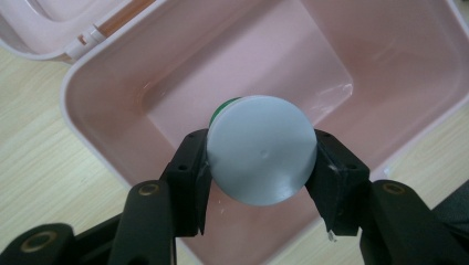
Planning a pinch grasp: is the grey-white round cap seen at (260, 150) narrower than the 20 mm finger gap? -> no
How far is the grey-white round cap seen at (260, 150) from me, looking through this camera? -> 3.3 in or so.
